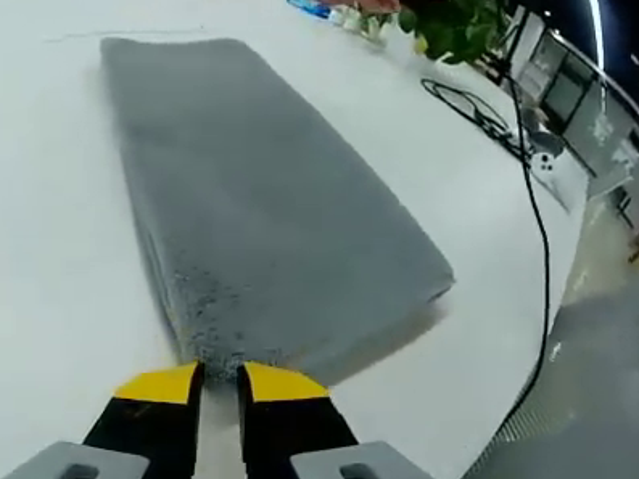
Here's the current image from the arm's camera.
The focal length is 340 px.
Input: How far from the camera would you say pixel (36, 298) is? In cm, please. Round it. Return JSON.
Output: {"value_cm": 12}
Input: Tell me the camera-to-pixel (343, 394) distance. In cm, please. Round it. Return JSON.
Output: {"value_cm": 16}
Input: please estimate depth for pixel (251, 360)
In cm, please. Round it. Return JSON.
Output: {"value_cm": 13}
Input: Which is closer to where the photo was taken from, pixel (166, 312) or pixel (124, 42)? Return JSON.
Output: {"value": "pixel (166, 312)"}
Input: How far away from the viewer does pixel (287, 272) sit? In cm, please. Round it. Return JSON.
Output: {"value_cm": 17}
